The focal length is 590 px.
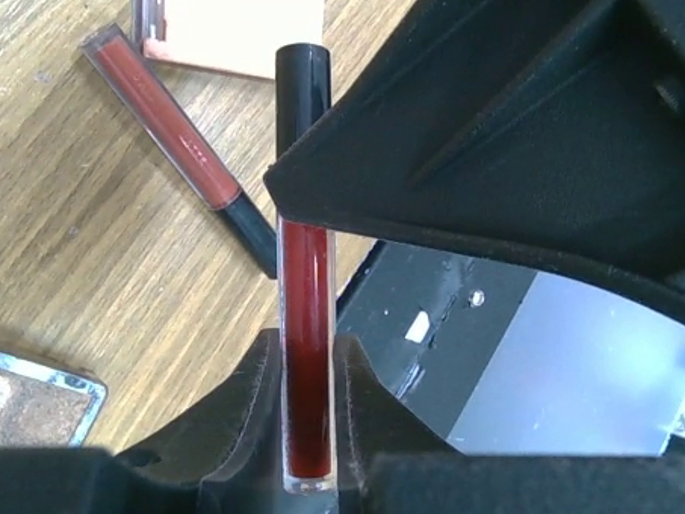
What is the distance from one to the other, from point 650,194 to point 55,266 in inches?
6.47

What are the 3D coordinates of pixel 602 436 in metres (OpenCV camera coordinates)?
(0.224, 0.155, 0.506)

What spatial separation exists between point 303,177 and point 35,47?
9.8cm

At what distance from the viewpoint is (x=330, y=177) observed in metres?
0.12

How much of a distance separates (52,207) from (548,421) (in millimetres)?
370

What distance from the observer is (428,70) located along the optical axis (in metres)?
0.11

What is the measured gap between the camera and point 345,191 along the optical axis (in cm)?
12.1

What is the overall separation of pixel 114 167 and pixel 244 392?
0.12m

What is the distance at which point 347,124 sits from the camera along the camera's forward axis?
12.1cm

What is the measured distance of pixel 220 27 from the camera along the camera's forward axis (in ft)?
0.62

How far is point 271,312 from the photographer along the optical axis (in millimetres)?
242

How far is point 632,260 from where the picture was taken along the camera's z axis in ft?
0.29

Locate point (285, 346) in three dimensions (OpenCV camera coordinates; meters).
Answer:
(-0.013, 0.020, 0.133)

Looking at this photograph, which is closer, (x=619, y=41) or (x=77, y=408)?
(x=619, y=41)

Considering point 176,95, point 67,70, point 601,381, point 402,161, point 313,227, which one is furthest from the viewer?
point 601,381

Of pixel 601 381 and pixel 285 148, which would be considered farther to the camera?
pixel 601 381

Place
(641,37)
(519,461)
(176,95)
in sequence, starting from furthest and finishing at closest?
(176,95) > (641,37) > (519,461)

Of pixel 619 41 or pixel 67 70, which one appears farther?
pixel 67 70

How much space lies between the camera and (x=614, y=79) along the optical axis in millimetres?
91

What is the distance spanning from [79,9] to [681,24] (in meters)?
0.16

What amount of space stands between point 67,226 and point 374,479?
0.17 meters

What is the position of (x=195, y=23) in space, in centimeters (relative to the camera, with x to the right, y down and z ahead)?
(-4.6, -7.3, 18.5)

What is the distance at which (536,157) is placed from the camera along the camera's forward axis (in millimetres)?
98
